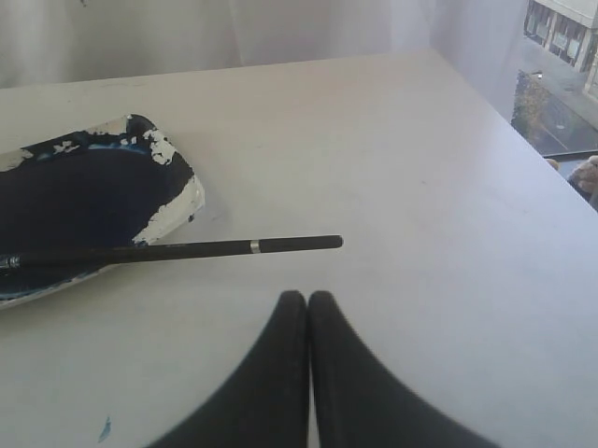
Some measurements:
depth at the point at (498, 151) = 46.6 centimetres
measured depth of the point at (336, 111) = 56.1 centimetres
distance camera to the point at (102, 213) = 41.6 centimetres
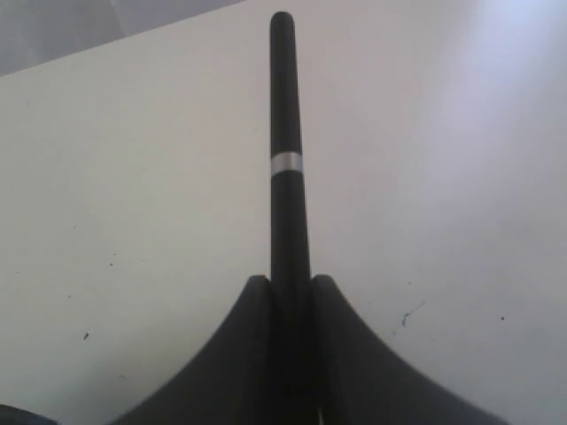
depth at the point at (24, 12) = 33.2 centimetres
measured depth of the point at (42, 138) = 25.9 centimetres
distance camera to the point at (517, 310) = 18.0 centimetres
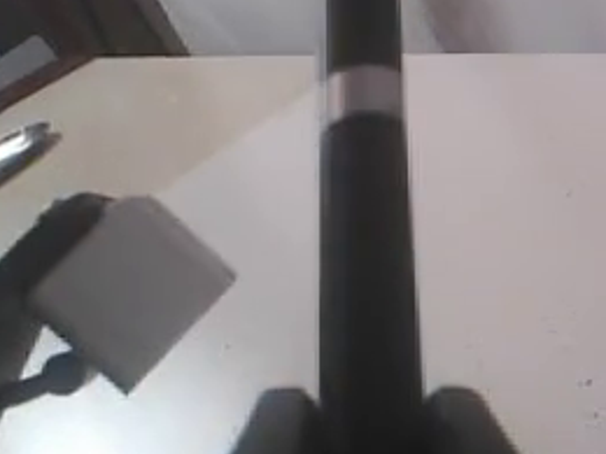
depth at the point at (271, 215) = 66.2 centimetres
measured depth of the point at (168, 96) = 119.1 centimetres
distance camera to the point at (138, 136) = 108.8 centimetres
